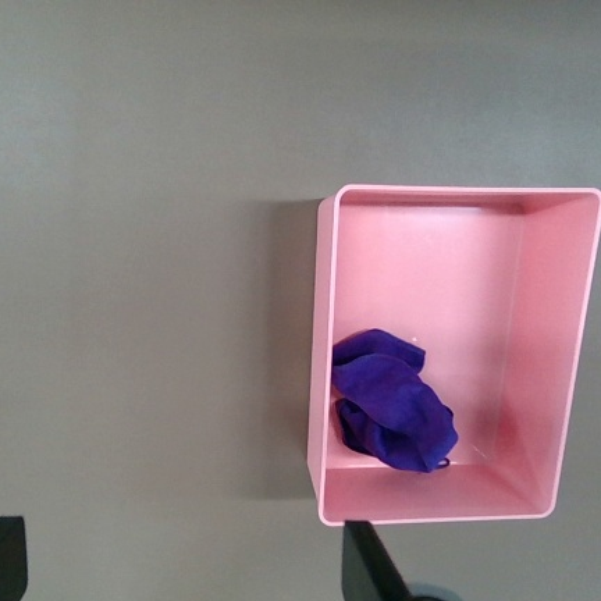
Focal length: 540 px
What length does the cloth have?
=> Lengthwise, the cloth comes in at around 14.8 cm.
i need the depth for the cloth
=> From the look of it, the cloth is 55.0 cm from the camera.
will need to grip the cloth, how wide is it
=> The width across the cloth works out to 10.3 cm.
